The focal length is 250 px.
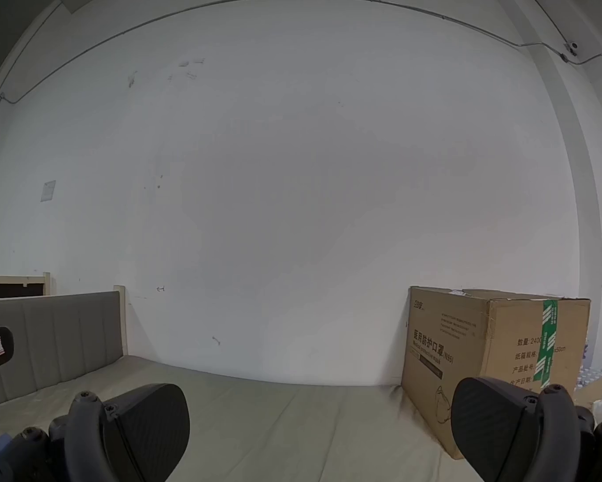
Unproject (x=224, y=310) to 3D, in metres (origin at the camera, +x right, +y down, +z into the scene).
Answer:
(-0.375, 0.330, 1.154)

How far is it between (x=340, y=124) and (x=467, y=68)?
111.9cm

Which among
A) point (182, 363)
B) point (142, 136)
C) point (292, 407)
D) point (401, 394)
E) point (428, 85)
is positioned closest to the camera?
point (292, 407)

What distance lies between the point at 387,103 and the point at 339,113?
0.288 m

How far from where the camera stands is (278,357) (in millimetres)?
1106

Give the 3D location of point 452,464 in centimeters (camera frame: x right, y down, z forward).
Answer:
(41.7, 63.1, 42.3)

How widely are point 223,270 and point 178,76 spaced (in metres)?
1.364

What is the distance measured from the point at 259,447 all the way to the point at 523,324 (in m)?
0.845

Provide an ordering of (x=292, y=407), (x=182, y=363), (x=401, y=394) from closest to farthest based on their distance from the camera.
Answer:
(x=292, y=407)
(x=401, y=394)
(x=182, y=363)

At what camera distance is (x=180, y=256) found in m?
1.204

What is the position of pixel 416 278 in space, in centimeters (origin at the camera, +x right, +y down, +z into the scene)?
(55.6, 17.7, 110.8)

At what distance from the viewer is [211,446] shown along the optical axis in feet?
1.782

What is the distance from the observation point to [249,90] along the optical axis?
1.297 metres

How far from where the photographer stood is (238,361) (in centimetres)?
111.5

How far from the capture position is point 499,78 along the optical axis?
119.9 cm

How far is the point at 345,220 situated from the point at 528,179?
124.7cm

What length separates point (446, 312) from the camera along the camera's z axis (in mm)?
729

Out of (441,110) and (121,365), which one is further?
(441,110)

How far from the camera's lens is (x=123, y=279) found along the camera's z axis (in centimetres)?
121.2

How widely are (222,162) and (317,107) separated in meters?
0.585

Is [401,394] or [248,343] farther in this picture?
[248,343]

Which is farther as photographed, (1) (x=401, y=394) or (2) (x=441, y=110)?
(2) (x=441, y=110)

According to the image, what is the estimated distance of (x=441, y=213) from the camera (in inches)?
44.56
